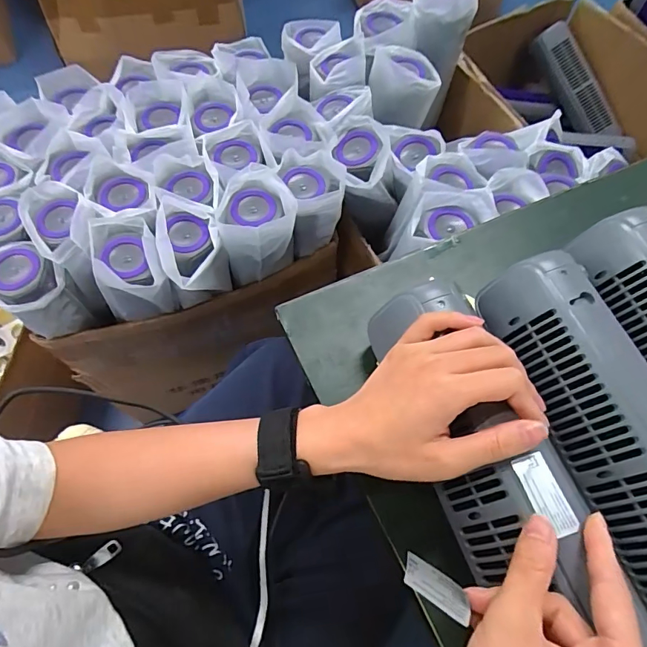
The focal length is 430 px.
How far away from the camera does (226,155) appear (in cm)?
61.4

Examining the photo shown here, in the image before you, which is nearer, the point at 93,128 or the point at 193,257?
the point at 193,257

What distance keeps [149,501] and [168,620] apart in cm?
11.5

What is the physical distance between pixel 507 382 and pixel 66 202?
1.931 ft

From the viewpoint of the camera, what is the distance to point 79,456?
28.5 cm

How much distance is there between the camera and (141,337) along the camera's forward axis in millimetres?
662

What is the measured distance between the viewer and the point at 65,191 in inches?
22.36

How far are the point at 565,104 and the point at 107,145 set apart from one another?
41.34 inches

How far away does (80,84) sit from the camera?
65.1 centimetres

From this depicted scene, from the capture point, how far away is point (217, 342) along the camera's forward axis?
2.492 ft

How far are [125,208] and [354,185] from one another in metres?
0.317

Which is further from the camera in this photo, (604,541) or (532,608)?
(604,541)

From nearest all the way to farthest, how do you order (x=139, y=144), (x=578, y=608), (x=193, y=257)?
(x=578, y=608) → (x=193, y=257) → (x=139, y=144)

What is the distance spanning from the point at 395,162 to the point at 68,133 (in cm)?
46.7

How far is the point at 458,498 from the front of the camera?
0.920 ft

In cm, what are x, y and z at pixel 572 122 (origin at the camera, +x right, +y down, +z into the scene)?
(59.8, -48.4, 107.5)

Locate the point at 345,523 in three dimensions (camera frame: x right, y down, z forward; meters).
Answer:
(0.023, 0.218, 0.462)

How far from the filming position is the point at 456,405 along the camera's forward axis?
0.250 meters

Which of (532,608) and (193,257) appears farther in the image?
(193,257)

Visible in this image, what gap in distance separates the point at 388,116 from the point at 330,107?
0.121 m

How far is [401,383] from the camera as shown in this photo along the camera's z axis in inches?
10.68

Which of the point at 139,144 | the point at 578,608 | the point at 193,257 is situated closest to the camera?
the point at 578,608

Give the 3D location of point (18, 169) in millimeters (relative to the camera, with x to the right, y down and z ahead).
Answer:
(-433, -218, 597)
